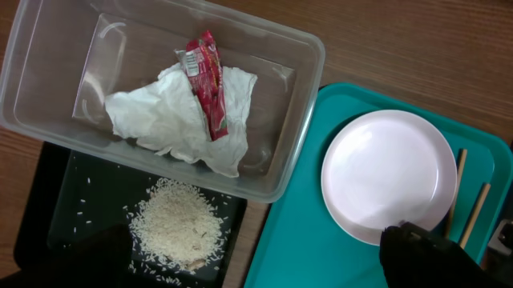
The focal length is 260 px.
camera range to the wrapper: 0.34 metres
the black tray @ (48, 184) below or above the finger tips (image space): above
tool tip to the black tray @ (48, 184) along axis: 0.22 metres
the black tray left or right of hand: left
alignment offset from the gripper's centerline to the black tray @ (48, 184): 0.29 metres to the left, then 0.13 metres down
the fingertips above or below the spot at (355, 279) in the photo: above
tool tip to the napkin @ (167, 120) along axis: 0.26 metres
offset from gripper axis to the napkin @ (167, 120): 0.12 metres to the left, then 0.05 metres down
